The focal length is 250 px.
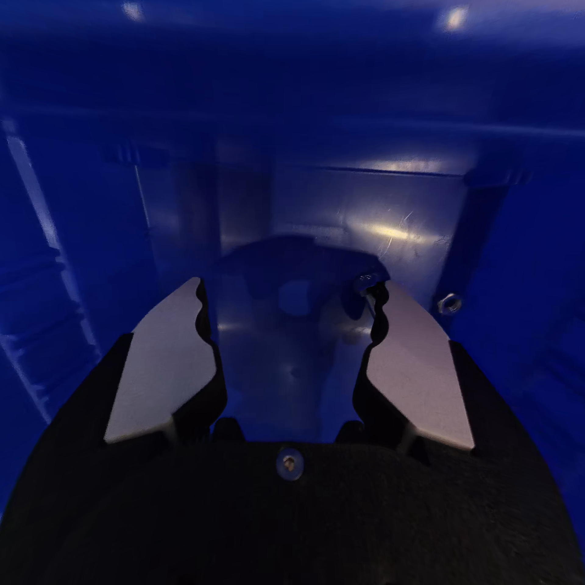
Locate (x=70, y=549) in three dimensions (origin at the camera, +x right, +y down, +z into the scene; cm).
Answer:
(-3.5, 4.1, 3.9)

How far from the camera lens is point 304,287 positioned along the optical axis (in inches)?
5.83

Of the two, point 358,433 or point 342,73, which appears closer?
point 342,73

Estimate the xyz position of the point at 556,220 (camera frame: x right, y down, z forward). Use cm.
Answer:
(10.0, -2.7, 9.3)

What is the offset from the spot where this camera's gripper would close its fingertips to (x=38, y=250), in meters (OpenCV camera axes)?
(-0.093, -0.008, -0.054)

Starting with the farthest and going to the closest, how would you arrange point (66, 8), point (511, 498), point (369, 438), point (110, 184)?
point (110, 184) → point (369, 438) → point (511, 498) → point (66, 8)

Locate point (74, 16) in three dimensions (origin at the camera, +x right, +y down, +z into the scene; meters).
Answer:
(-0.024, -0.030, 0.027)

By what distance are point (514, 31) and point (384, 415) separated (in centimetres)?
7.2

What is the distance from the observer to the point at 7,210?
0.082 m

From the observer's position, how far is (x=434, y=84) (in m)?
0.034

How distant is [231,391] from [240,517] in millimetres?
162

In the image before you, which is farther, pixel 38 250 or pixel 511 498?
pixel 38 250

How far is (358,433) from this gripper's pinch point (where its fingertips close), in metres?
0.097

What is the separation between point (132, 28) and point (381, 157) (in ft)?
0.273

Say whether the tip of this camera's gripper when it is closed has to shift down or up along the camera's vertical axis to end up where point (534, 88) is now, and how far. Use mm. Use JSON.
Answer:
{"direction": "up", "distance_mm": 19}

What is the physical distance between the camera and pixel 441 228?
0.414 feet

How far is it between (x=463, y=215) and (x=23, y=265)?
187mm

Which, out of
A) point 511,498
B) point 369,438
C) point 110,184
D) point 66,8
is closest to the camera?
point 66,8

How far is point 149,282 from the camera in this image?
148 millimetres

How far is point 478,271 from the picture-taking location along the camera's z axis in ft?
0.428

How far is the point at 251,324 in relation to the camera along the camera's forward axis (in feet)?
0.536

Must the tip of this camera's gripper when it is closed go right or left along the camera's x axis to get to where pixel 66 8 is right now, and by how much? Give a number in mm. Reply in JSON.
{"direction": "left", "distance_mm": 23}

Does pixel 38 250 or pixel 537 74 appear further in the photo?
pixel 38 250

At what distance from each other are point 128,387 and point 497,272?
0.157m

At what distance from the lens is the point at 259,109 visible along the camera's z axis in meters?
0.045

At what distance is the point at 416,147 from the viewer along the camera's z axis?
2.56 inches

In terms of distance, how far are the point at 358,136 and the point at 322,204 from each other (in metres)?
0.068
